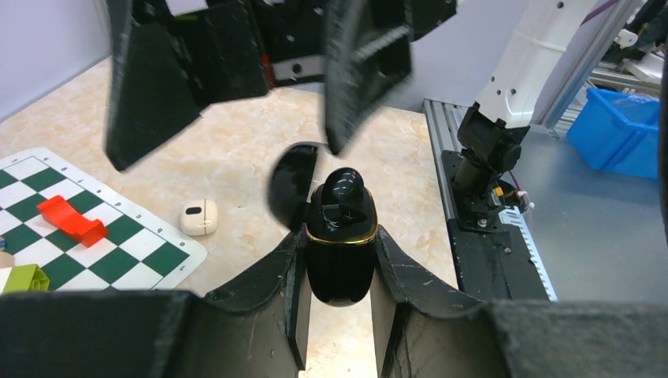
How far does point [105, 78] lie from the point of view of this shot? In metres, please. Close to 0.665 metres.
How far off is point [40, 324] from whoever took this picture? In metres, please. Roughly 0.032 metres from the viewpoint.
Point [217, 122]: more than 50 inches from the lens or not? Nope
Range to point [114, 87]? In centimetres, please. I'd estimate 14.0 centimetres.
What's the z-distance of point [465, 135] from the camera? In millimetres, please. I'd estimate 506 millimetres.
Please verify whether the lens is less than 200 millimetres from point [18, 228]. Nope
